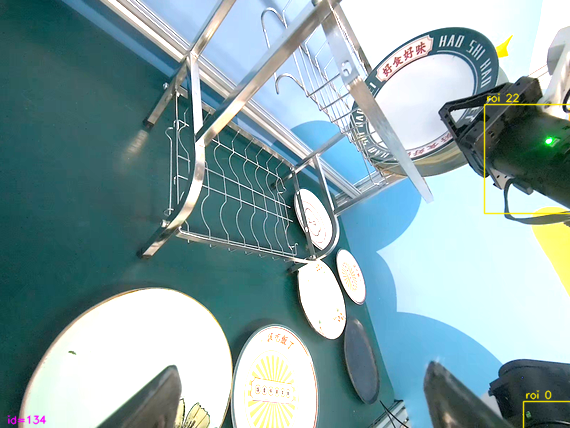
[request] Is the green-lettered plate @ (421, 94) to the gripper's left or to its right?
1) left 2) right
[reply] 2) right
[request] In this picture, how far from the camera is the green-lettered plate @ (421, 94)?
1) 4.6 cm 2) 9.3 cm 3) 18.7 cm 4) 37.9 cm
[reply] 4) 37.9 cm
